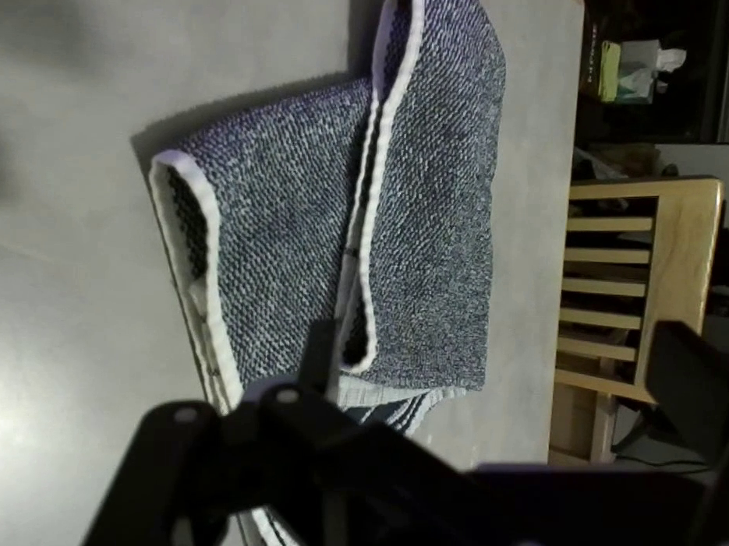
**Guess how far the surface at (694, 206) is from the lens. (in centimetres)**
The surface at (694, 206) sits about 99.1 centimetres away.

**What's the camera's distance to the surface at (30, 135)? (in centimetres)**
About 19.4 centimetres.

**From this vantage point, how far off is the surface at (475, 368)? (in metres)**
Estimated at 0.429 metres.

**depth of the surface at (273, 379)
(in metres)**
0.279 metres or so.

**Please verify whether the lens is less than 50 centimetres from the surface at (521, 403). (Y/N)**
N.

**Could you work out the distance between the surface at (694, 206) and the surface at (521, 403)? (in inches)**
Best guess: 23.0 inches.

